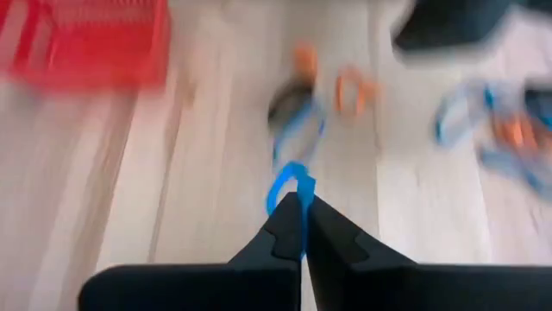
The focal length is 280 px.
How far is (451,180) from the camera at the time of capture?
250 millimetres

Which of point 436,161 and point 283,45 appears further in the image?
point 283,45

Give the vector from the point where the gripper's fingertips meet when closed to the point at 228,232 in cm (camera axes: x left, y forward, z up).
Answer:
(5.2, 12.7, -4.6)

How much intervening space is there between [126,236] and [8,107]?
18.6 centimetres

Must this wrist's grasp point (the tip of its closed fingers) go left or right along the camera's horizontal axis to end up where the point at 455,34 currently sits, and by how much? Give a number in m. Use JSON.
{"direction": "right", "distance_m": 0.071}

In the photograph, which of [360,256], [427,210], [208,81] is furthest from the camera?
[208,81]

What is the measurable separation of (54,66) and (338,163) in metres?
0.31

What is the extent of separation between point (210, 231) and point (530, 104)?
32.6 cm

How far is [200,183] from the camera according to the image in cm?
25.1

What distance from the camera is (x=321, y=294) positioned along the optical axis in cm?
8.0

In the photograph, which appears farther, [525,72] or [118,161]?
[525,72]

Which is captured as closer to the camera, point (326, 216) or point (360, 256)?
point (360, 256)

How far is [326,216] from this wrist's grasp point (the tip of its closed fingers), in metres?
0.03

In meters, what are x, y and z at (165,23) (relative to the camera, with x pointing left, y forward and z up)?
(0.110, 0.271, 0.128)

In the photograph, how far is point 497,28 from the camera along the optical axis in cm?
12.4

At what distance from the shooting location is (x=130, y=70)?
0.24m

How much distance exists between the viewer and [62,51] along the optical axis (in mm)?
296

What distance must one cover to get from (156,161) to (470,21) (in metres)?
0.25

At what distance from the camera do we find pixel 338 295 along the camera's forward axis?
67 mm

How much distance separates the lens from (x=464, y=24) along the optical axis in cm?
12.4

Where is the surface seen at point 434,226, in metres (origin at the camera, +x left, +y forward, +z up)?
(-0.133, 0.237, -0.060)

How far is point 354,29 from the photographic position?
0.30 meters

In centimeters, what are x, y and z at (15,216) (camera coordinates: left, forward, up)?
(22.8, 24.2, -5.3)

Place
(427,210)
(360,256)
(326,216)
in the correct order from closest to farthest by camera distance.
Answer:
(360,256) < (326,216) < (427,210)

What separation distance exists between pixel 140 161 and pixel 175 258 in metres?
0.10

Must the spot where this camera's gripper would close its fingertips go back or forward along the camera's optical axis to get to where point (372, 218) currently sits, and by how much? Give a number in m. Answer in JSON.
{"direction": "forward", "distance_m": 0.131}

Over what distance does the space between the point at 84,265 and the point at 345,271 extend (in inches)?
9.84
